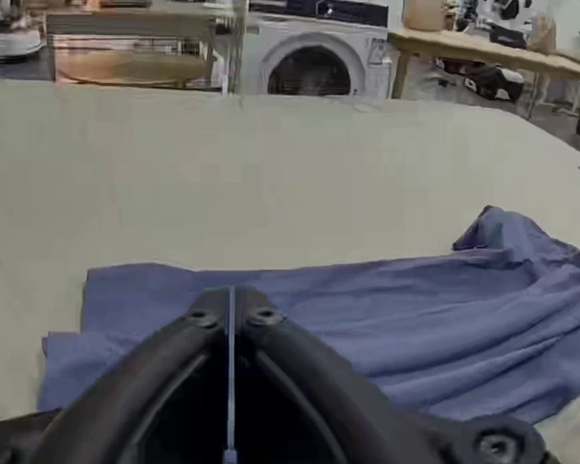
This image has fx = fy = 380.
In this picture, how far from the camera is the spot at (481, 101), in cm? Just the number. 374.1
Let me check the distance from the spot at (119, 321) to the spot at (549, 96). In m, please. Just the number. 5.228
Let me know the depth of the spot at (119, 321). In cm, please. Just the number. 31.6
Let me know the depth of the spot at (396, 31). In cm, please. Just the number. 143.4
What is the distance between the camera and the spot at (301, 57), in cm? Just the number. 136.3
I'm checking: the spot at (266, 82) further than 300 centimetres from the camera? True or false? false
